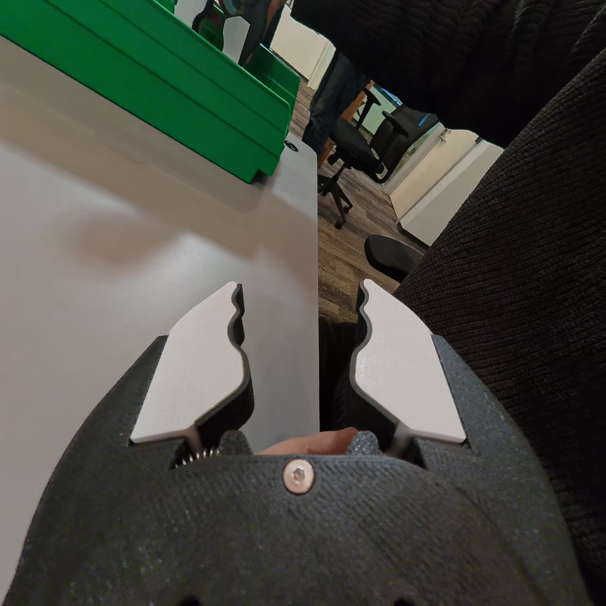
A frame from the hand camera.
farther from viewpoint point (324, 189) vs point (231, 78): point (324, 189)
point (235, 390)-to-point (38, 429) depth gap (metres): 0.039
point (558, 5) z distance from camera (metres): 0.237
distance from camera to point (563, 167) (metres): 0.182
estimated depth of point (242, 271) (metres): 0.231
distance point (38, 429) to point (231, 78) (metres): 0.303
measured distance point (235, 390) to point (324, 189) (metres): 2.273
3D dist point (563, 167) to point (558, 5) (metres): 0.195
